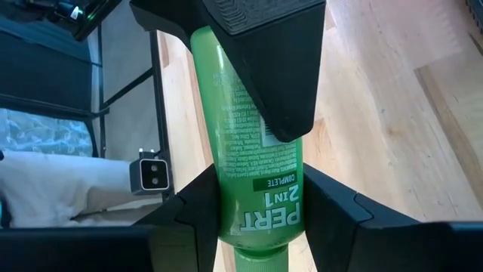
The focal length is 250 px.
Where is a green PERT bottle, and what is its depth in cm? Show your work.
Position in the image: (259, 165)
Opposite edges: (212, 153), (300, 140)
Apparent size = √((300 − 212)² + (153 − 140)²) = 89 px
Physical size ≈ 3.1 cm
Depth = focal length × physical size / apparent size = 250 × 3.1 / 89 = 8.7 cm
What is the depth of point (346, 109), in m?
0.241
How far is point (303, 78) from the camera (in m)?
0.073
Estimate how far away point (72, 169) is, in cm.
87.8
